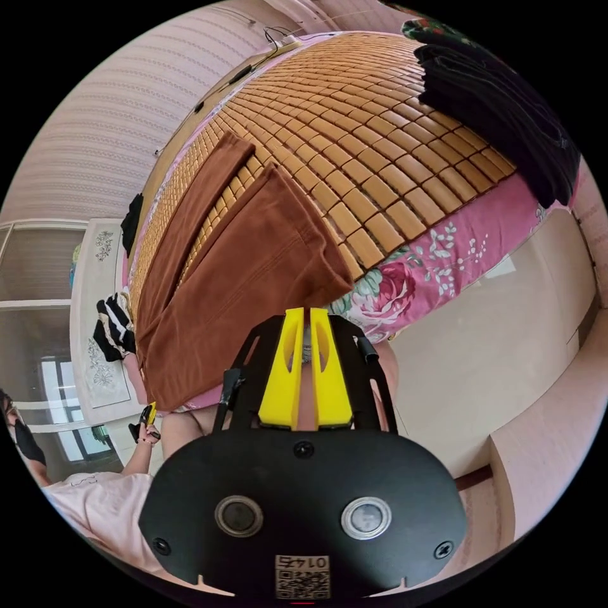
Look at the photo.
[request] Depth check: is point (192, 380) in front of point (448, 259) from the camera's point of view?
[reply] no
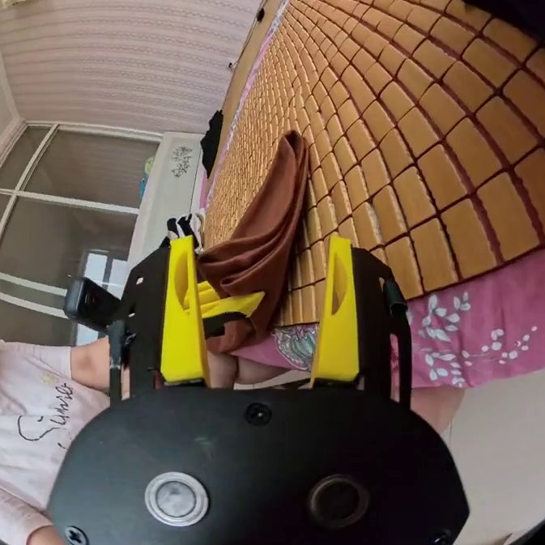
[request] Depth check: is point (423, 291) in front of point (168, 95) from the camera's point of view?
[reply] yes
